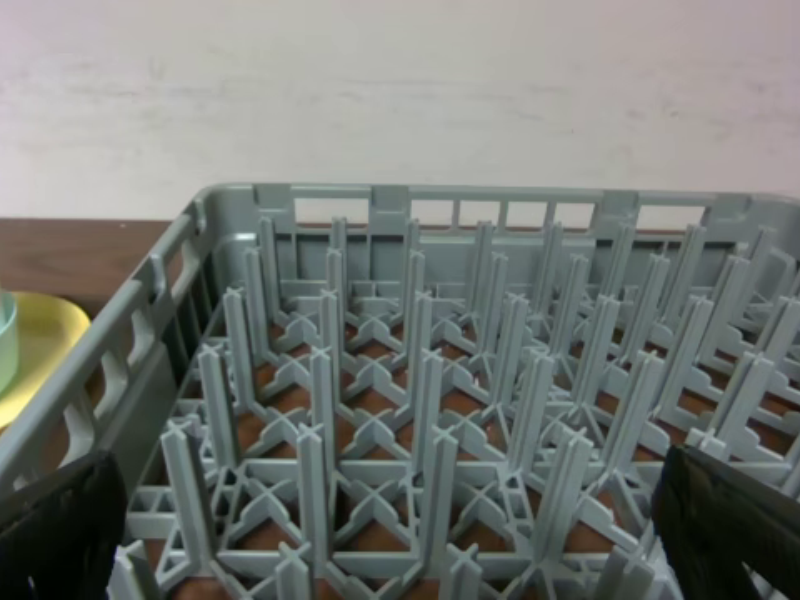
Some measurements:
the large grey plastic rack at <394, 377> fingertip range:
278 millimetres.
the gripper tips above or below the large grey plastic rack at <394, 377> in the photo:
Below.
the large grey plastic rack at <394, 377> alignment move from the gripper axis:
Right by 8 millimetres and down by 133 millimetres.
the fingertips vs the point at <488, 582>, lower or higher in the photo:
Higher.
